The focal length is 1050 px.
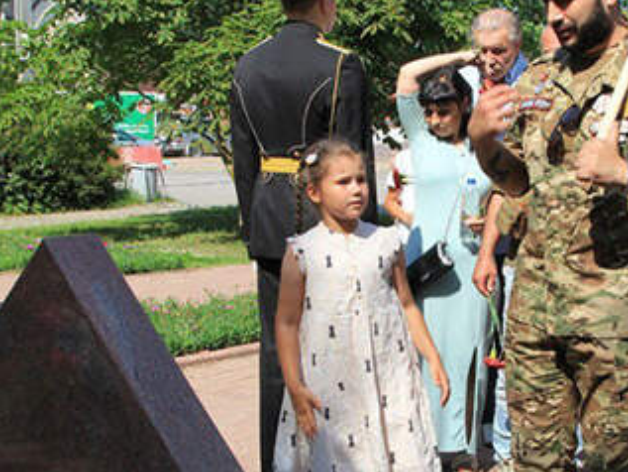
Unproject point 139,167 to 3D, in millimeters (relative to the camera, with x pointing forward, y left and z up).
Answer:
(25552, 4106, 1623)

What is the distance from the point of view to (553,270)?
131 inches

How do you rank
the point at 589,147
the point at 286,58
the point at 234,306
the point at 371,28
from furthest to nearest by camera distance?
the point at 371,28 → the point at 234,306 → the point at 286,58 → the point at 589,147

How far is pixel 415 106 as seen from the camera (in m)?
5.02

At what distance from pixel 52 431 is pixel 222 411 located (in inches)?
174

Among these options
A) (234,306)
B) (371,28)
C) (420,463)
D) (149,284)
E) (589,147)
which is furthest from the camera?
(371,28)

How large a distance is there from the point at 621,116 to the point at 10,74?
1624cm

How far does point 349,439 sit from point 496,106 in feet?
4.20

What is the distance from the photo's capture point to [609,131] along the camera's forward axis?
2.94m

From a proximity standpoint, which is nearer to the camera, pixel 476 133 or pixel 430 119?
pixel 476 133

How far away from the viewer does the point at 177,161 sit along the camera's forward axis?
45547 millimetres

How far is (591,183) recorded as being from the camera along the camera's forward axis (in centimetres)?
303

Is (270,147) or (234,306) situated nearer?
(270,147)

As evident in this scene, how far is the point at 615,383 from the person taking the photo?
127 inches

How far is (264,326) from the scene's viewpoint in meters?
4.83

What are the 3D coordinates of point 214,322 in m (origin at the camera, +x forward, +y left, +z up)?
(8.81, 0.81, -0.71)

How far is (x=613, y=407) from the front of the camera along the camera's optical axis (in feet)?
10.6

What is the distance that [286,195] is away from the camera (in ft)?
15.3

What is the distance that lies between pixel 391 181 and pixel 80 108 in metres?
12.3

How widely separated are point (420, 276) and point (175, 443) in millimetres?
2832

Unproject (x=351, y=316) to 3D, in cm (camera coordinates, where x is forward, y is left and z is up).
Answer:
(373, -13, -28)

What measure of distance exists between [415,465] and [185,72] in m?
12.3
